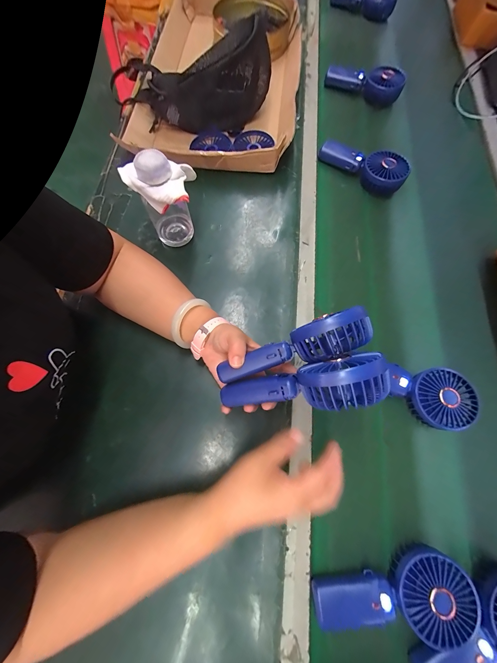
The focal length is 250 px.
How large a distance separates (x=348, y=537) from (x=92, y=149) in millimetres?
2304

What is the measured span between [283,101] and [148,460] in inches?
28.83

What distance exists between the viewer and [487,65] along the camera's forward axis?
0.619 meters

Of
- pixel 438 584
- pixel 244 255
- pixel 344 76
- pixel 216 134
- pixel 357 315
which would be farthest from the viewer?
pixel 344 76

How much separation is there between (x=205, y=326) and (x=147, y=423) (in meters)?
0.171

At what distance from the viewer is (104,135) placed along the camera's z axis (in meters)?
1.630

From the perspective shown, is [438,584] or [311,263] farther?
[311,263]

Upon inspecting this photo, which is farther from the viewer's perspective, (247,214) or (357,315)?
(247,214)

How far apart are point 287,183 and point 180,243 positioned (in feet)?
0.825

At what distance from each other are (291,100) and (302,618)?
85.3cm

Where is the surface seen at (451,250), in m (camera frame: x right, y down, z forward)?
(0.445, -0.177, 0.551)

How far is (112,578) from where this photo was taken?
22.3 centimetres

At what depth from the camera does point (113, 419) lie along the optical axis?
14.26 inches

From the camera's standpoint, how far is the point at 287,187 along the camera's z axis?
1.673 feet

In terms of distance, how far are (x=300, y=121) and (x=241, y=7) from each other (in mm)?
324

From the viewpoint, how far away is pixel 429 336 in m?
0.450

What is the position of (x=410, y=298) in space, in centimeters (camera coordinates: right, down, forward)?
(29.6, -6.1, 46.0)

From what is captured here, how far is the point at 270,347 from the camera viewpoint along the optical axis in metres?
0.294

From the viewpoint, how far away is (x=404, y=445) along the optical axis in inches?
14.72

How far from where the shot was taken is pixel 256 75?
1.641 feet

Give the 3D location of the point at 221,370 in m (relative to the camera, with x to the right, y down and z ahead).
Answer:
(-0.033, 0.047, 0.309)

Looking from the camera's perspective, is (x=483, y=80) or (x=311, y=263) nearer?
(x=311, y=263)

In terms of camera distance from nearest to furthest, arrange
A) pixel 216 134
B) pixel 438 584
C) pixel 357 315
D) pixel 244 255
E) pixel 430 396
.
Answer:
pixel 357 315
pixel 438 584
pixel 430 396
pixel 244 255
pixel 216 134
